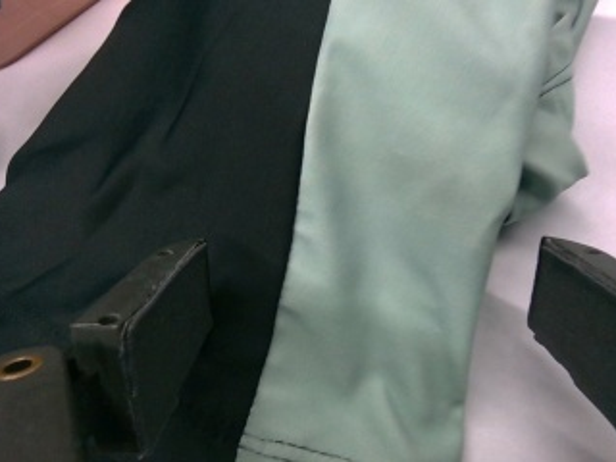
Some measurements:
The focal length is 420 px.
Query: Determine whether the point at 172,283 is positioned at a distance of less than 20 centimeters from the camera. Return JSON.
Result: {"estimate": true}
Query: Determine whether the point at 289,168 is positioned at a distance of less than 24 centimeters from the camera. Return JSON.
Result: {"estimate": true}
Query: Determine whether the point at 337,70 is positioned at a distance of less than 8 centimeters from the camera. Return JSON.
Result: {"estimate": false}
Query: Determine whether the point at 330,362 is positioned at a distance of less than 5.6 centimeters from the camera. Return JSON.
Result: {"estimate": false}
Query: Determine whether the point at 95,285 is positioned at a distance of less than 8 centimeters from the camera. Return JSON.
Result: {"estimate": false}
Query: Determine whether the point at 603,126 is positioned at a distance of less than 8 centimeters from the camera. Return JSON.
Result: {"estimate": false}
